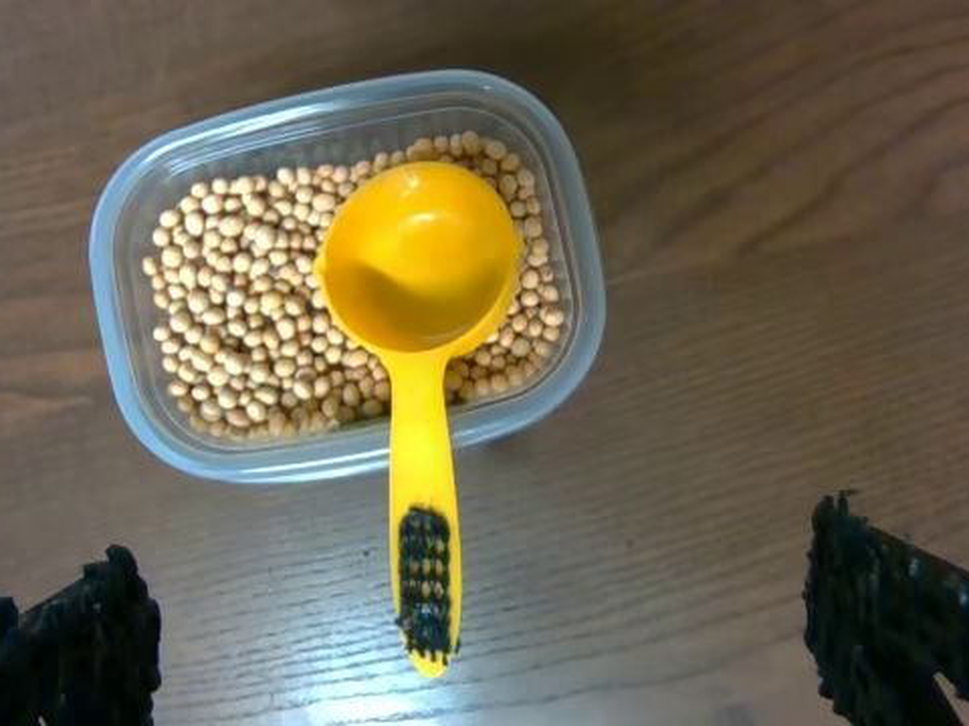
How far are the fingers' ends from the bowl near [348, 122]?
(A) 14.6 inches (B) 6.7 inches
(B) 6.7 inches
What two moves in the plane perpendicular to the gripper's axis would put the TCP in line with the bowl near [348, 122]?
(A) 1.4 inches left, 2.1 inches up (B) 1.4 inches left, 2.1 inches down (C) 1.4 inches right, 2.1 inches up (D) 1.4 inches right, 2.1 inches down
(A) 1.4 inches left, 2.1 inches up
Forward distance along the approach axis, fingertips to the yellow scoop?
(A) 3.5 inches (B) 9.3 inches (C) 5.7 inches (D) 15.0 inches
(C) 5.7 inches
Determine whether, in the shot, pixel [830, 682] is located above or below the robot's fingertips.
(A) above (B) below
(B) below
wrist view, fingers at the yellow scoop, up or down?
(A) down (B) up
(B) up
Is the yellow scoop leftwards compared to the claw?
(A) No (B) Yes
(B) Yes
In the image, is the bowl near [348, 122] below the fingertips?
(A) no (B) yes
(A) no
